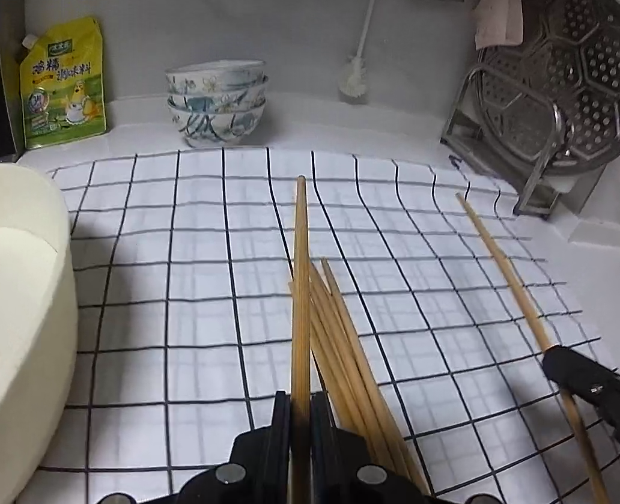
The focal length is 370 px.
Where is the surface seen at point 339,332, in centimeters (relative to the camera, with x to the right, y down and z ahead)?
(2.0, 5.3, 24.0)

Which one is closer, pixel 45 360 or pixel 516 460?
pixel 45 360

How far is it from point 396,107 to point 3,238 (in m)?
0.564

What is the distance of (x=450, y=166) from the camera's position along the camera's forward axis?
0.536 m

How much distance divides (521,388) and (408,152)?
1.291 feet

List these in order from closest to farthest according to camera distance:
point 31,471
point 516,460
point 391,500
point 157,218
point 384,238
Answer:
1. point 391,500
2. point 31,471
3. point 516,460
4. point 157,218
5. point 384,238

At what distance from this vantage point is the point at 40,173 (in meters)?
0.201

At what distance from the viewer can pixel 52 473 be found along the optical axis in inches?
5.27

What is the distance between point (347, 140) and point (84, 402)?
46.6cm

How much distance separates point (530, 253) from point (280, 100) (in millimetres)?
398

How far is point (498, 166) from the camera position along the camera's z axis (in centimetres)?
51.7

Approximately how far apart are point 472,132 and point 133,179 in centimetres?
56.2

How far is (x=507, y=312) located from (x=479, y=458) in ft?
0.497

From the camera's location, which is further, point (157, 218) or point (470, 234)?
point (470, 234)

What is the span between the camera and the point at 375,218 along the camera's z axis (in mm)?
367

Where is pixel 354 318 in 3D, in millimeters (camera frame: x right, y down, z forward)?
(32, 47, 261)

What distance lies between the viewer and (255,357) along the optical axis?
22.0 centimetres

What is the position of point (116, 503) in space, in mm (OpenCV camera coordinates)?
(-41, 51, 56)

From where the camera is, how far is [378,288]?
0.950 feet

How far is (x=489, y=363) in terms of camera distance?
25.0 centimetres

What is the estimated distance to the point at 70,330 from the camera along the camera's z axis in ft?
0.545

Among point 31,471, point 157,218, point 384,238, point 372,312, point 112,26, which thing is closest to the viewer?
point 31,471

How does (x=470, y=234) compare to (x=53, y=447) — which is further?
(x=470, y=234)
